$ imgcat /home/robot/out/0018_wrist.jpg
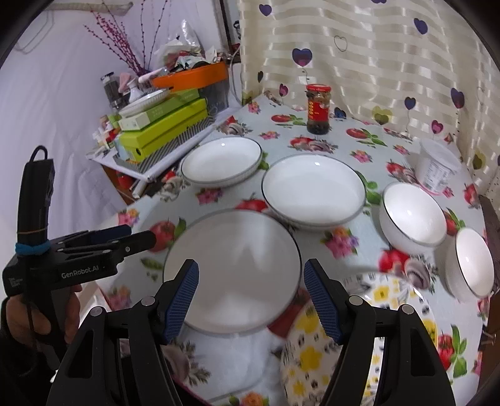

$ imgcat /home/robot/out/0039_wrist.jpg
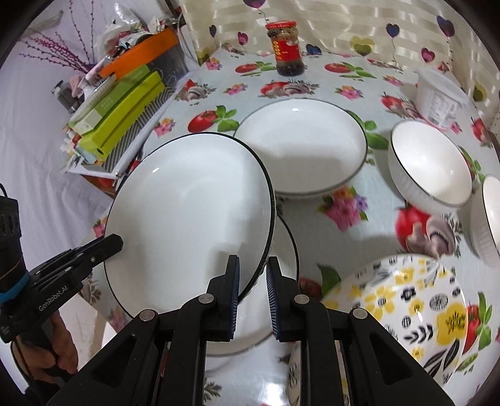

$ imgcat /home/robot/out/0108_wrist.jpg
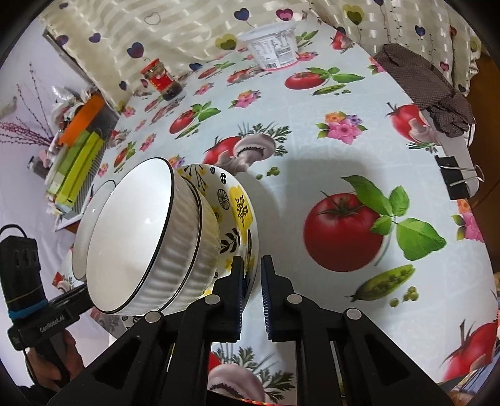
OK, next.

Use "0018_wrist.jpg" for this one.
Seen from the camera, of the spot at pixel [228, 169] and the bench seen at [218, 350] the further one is the spot at pixel [228, 169].
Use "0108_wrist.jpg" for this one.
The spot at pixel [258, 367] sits 0.12 m from the camera.
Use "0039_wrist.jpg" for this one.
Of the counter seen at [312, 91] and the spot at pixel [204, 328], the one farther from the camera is the counter seen at [312, 91].
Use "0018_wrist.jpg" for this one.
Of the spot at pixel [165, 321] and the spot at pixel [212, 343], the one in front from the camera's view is the spot at pixel [165, 321].
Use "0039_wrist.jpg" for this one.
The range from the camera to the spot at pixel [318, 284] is 0.17 m.
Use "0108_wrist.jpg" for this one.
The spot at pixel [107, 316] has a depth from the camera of 0.21 m.
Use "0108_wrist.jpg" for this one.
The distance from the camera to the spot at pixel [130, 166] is 0.37 m.
